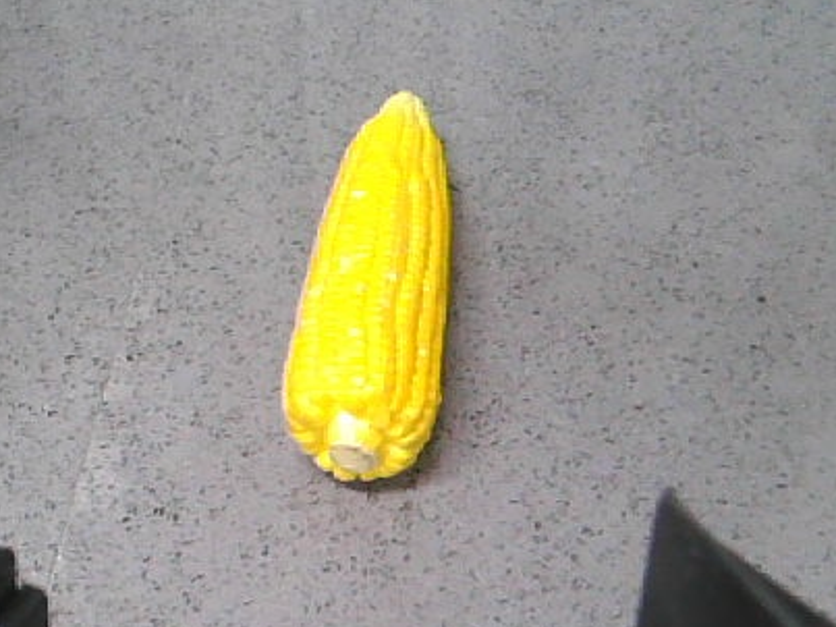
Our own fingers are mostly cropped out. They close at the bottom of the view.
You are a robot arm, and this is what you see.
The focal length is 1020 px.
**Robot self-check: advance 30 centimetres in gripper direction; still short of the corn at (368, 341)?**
no

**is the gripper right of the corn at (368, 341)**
no

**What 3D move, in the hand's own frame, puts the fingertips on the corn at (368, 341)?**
1.1 centimetres to the right, then 4.2 centimetres down, then 19.6 centimetres forward

